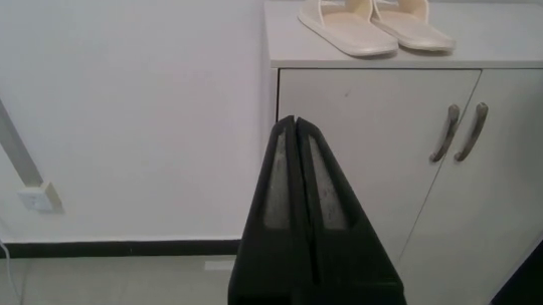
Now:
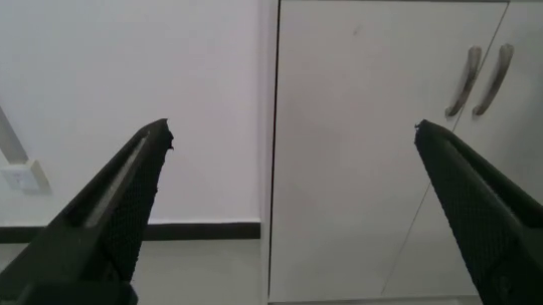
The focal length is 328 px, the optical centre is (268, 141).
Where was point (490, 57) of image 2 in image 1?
[468, 114]
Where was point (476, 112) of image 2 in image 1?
[457, 158]
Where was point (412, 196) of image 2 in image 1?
[401, 227]
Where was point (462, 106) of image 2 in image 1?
[444, 153]
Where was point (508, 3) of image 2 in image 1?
[481, 71]
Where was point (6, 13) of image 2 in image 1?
[28, 54]
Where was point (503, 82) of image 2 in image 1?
[480, 133]
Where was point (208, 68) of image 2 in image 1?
[214, 102]
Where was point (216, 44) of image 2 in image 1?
[221, 81]
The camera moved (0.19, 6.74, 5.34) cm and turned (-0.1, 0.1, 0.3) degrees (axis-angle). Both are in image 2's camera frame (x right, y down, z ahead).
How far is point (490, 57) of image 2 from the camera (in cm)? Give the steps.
Same point in image 1: (468, 114)
Lens distortion: small
With the camera's turn undone = (468, 114) rotated by (0.1, -0.1, -0.3) degrees = (467, 112)
Disparity in y = 112 - 57 = 55 px
Pixels from centre = 112 - 141 = -29 px
Depth = (focal length * move down - pixels from centre * move ahead) / disparity = (328 * 6.74 - (-29) * 5.34) / 55 = (2210.72 - (-154.86)) / 55 = 2365.58 / 55 = 43.0 cm
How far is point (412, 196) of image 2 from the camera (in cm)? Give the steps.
Same point in image 1: (401, 227)
Lens distortion: small
With the camera's turn undone = (401, 227) rotated by (0.1, -0.1, -0.3) degrees = (401, 226)
Disparity in y = 226 - 196 = 30 px
Pixels from centre = 226 - 141 = 85 px
Depth = (focal length * move down - pixels from centre * move ahead) / disparity = (328 * 6.74 - 85 * 5.34) / 30 = (2210.72 - 453.9) / 30 = 1756.82 / 30 = 58.6 cm
